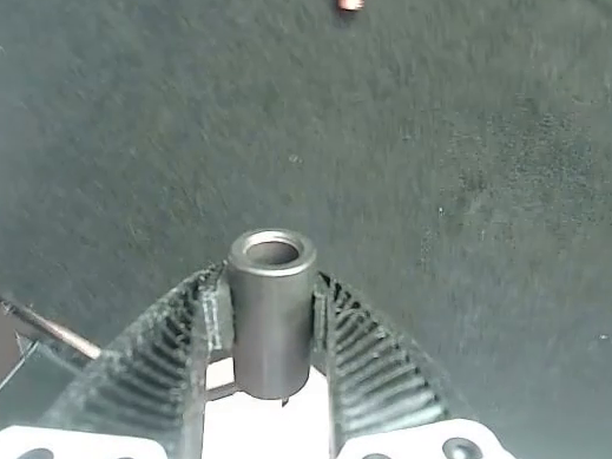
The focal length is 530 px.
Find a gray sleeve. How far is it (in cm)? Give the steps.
Pixel: (268, 330)
Opposite edges: (269, 231), (278, 399)
Size in pixels = √((278 - 269)² + (399 - 231)²) = 168 px
True size ≈ 4.2 cm
Depth = focal length · true size / size in pixels = 530 · 4.2 / 168 = 13.2 cm
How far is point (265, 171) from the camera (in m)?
0.239
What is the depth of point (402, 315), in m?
0.255
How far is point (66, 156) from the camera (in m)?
0.237
